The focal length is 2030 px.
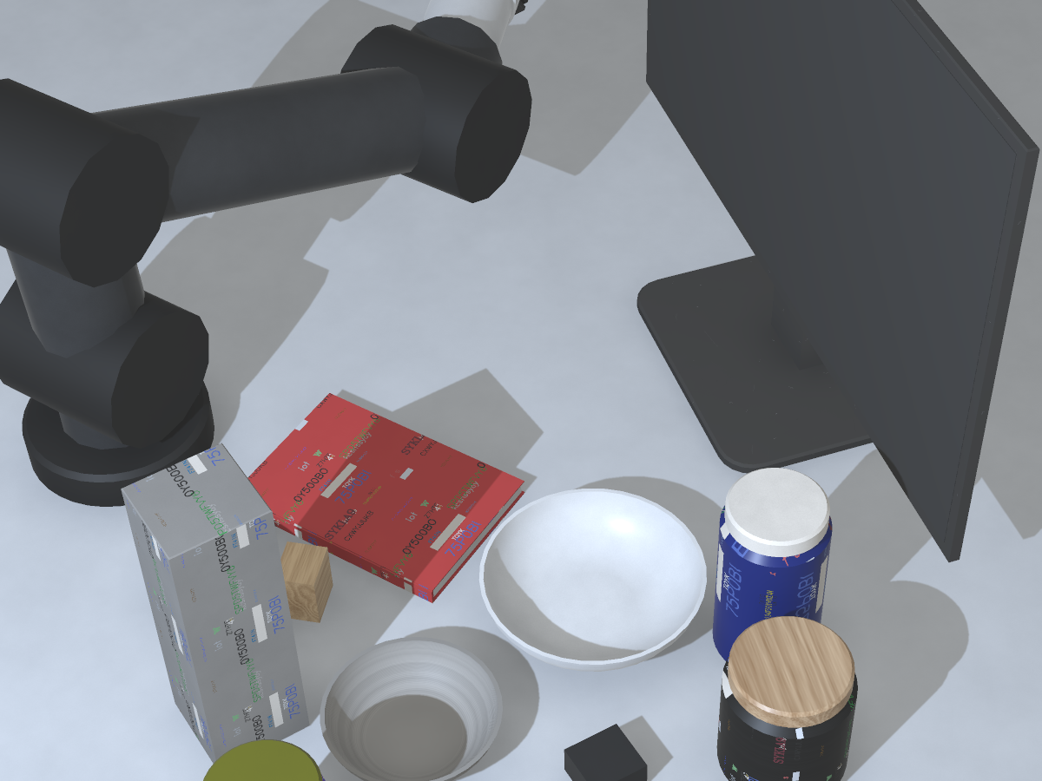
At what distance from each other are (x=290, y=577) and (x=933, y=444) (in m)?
0.45

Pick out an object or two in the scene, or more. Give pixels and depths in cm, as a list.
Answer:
- jar (770, 552): 128.8 cm

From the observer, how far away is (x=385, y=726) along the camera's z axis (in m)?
1.36

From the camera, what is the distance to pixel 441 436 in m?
1.55

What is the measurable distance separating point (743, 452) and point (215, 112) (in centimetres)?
46.0

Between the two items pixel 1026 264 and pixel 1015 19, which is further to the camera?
pixel 1015 19

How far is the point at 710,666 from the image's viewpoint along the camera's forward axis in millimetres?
1391

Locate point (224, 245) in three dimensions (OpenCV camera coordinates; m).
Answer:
(-0.250, -0.123, 1.714)

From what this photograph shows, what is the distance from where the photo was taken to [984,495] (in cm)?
149.3

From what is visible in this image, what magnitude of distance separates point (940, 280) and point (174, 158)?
20.46 inches

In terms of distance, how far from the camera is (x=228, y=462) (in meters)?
1.24

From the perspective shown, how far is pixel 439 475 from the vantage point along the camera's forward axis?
4.934ft

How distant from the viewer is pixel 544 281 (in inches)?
65.76

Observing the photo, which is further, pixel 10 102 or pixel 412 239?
pixel 412 239

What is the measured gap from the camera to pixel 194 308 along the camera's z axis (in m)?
1.66

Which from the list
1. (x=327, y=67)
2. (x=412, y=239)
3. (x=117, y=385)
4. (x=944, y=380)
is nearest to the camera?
(x=944, y=380)

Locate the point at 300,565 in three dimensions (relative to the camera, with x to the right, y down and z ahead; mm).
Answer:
(-153, 122, 1410)

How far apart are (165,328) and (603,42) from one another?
0.63m
